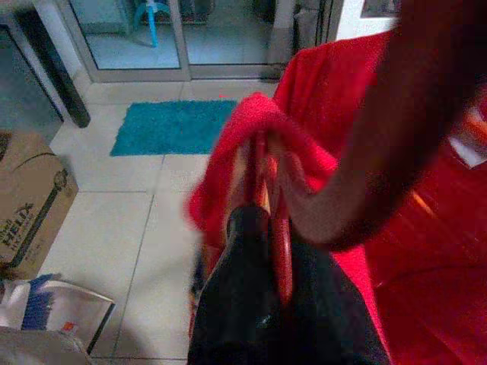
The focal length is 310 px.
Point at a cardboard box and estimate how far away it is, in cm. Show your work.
Pixel: (27, 198)
Edges: (38, 134), (38, 271)
Size in the image = 271 - 134 = 137 px
True size: about 38.8 cm
Depth = focal length * true size / size in the image = 310 * 38.8 / 137 = 87.8 cm
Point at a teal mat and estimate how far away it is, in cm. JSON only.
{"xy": [171, 126], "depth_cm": 121.6}
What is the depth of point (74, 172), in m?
1.085
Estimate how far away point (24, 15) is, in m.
0.920
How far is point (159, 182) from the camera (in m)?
1.057
